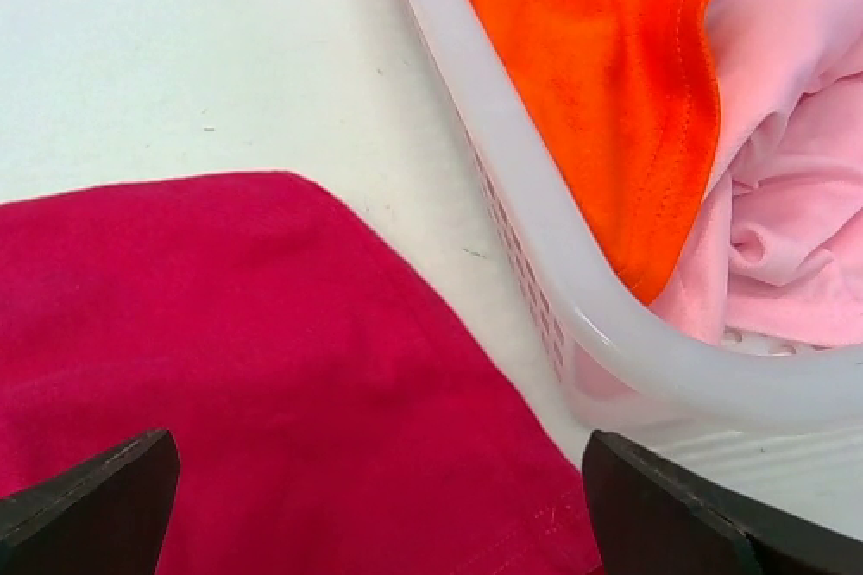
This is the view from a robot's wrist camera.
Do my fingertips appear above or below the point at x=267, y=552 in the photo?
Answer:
above
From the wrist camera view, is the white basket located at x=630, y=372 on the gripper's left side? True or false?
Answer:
false
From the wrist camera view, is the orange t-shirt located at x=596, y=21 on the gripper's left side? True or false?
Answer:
false
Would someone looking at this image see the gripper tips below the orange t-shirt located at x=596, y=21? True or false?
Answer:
true
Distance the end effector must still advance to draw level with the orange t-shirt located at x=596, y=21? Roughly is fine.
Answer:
approximately 5 in
